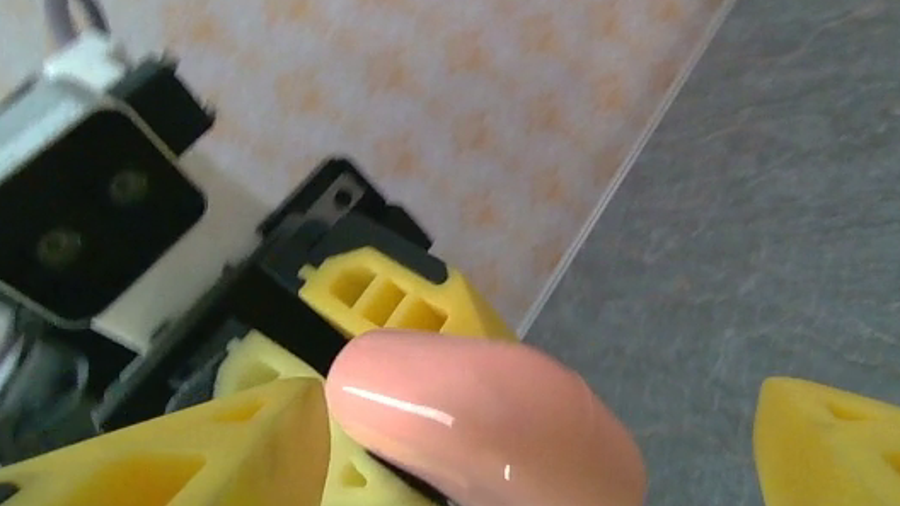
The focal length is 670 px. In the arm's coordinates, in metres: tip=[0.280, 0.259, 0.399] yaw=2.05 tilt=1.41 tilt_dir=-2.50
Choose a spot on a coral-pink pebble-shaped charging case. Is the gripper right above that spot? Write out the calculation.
Coral-pink pebble-shaped charging case: at (490, 421)
Going straight down, the gripper lands: below the picture
Error right in the picture ≈ -0.012 m
Error up in the picture ≈ 0.003 m
Picture right, in the arm's axes = (cos(yaw), sin(yaw)) = (cos(2.05), sin(2.05)) = (-0.461, 0.887)
Picture up, in the arm's axes = (-sin(yaw), cos(yaw)) = (-0.887, -0.461)
Move = error right · picture right + error up · picture up = -0.012 · (-0.461, 0.887) + 0.003 · (-0.887, -0.461) = (0.003, -0.012) m
New position = tip + move = (0.280, 0.259) + (0.003, -0.012) = (0.283, 0.247) m
Length of the move = √(0.003² + (-0.012)²) = 0.012 m
Lined up (within 0.02 m)? 0.012 < 0.02, so yes
